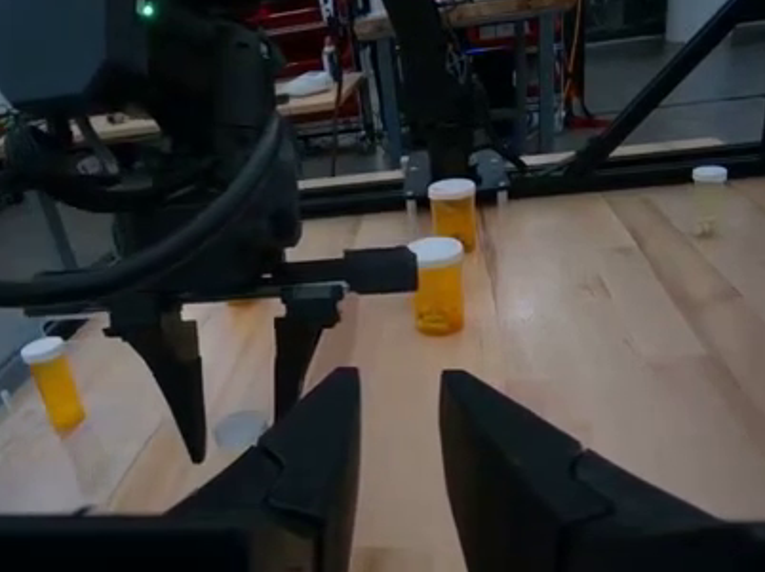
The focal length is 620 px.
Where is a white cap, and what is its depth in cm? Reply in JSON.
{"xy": [440, 251], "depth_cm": 45.9}
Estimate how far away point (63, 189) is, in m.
0.226
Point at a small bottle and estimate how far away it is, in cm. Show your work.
Position in the image: (42, 354)
Endpoints: (38, 341), (77, 426)
Apparent size = √((77 − 38)² + (426 − 341)²) = 94 px
Real size ≈ 6.6 cm
Depth = focal length × real size / apparent size = 620 × 6.6 / 94 = 43.5 cm
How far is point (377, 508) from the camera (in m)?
0.328
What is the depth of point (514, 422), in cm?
8.3
